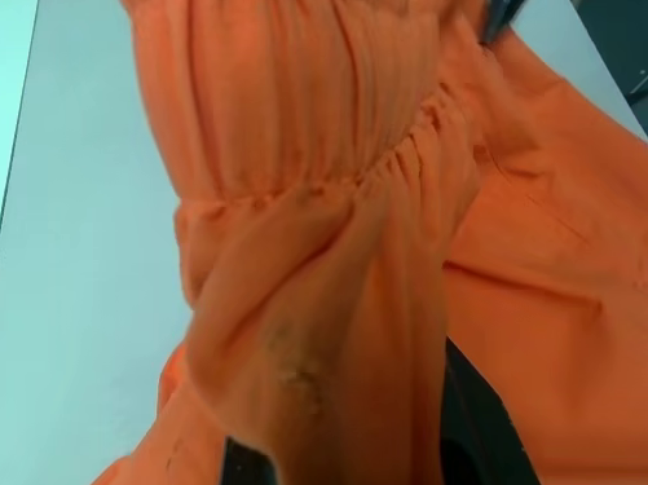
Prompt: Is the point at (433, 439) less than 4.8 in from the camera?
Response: Yes.

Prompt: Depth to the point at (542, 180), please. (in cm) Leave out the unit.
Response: 20.2

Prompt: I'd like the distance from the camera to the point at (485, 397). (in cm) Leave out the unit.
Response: 7.1

